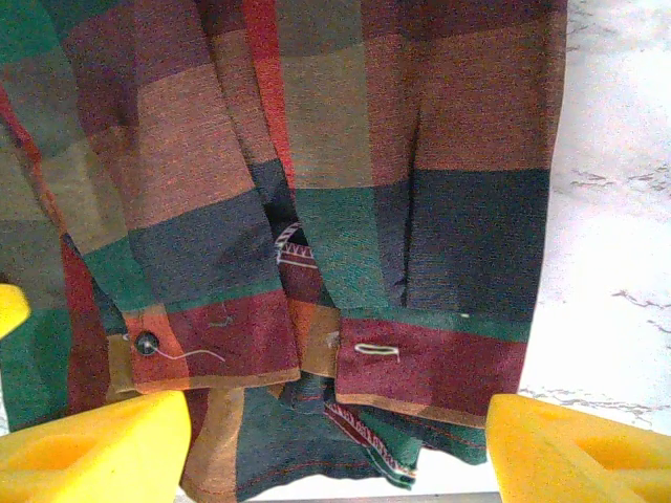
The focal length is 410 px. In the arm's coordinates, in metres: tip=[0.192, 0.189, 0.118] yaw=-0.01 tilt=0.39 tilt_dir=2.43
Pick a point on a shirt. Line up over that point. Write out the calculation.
Shirt: at (315, 158)
Where the gripper would land: (399, 305)
Gap right in the image ≈ -0.033 m
Gap up in the image ≈ 0.060 m
Image right, in the arm's axes = (cos(yaw), sin(yaw)) = (cos(-0.01), sin(-0.01)) = (1.000, -0.010)
Image up, in the arm's axes = (-sin(yaw), cos(yaw)) = (0.010, 1.000)
Move = gap right × image right + gap up × image up = -0.033 × (1.000, -0.010) + 0.060 × (0.010, 1.000) = (-0.032, 0.060) m
New position = tip + move = (0.192, 0.189) + (-0.032, 0.060) = (0.160, 0.249) m
Length of the move = √((-0.032)² + 0.060²) = 0.068 m
Already lined up (within 0.02 m)? 0.068 ≥ 0.02, so no
